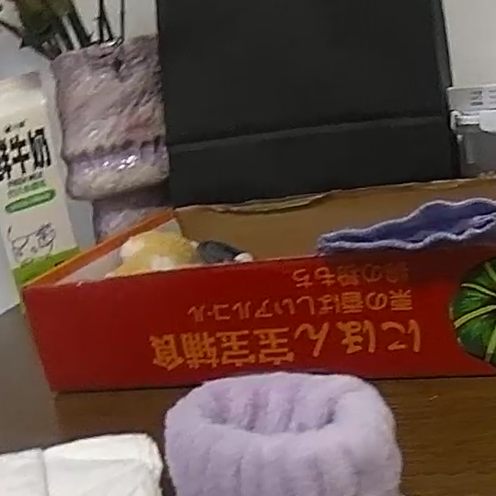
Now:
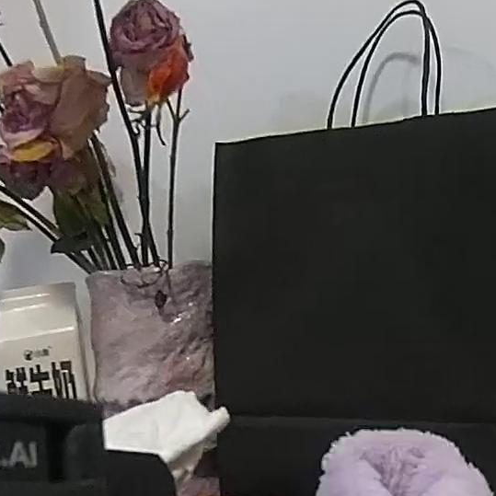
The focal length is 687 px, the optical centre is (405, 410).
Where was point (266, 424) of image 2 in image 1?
[207, 146]
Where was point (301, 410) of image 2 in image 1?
[235, 132]
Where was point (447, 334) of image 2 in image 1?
[346, 56]
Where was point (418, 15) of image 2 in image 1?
out of view
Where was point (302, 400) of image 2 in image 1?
[236, 123]
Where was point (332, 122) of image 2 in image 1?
out of view
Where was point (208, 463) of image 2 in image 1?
[162, 192]
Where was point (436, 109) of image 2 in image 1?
out of view
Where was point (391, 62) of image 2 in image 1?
out of view
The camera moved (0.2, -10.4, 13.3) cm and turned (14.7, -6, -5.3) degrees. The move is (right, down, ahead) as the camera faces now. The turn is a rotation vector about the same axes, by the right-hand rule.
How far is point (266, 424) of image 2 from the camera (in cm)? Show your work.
Same point in image 1: (207, 146)
Lens distortion: too large to triangulate
Estimated depth ≈ 47.6 cm
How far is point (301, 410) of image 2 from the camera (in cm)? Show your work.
Same point in image 1: (235, 132)
Lens distortion: too large to triangulate
Estimated depth ≈ 46.9 cm
